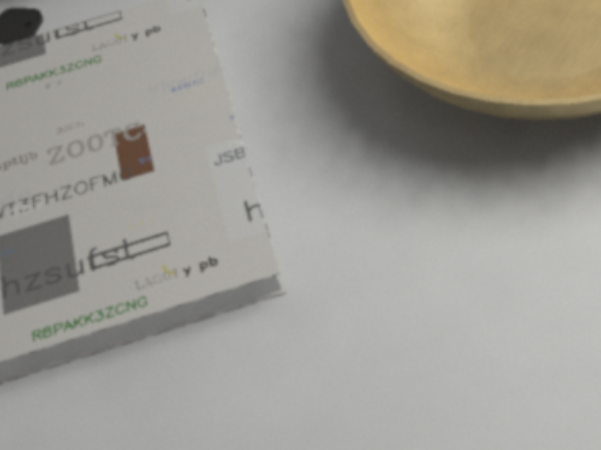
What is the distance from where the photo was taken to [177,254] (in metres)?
0.486

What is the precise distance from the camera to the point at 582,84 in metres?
0.516

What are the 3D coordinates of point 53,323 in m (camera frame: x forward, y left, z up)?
(0.476, 0.103, -0.041)

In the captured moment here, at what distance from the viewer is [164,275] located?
481mm

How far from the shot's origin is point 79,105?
55.5 centimetres

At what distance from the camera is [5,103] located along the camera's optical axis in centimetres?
56.6

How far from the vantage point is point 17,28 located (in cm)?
62.0

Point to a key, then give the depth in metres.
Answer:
[7, 25], 0.623 metres

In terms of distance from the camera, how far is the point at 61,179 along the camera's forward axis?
20.74 inches

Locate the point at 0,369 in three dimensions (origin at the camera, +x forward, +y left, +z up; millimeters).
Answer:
(477, 125, -60)

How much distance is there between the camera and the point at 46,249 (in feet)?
1.647

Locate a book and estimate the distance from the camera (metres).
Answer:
[100, 190], 0.518 metres
